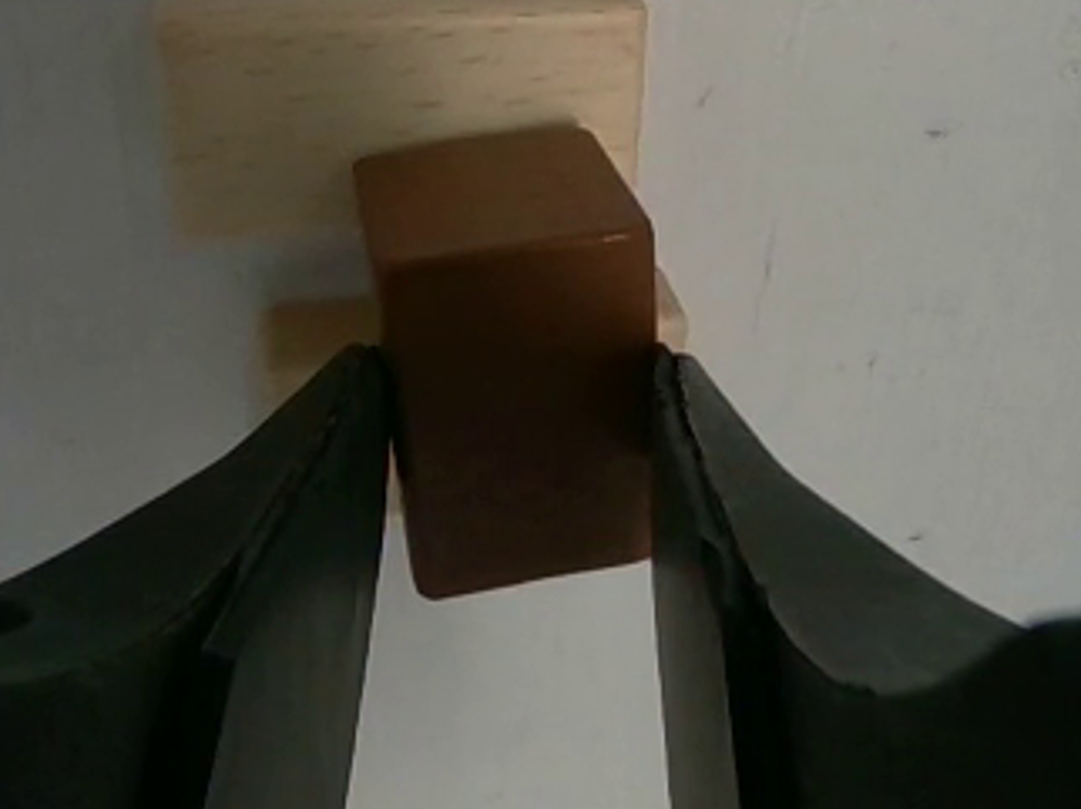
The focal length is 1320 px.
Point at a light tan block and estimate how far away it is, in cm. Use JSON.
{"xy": [397, 92], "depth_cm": 16.0}
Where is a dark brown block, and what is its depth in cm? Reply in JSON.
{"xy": [515, 360], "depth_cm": 14.5}
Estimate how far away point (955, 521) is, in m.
0.238
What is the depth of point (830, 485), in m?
0.226
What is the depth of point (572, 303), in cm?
14.3
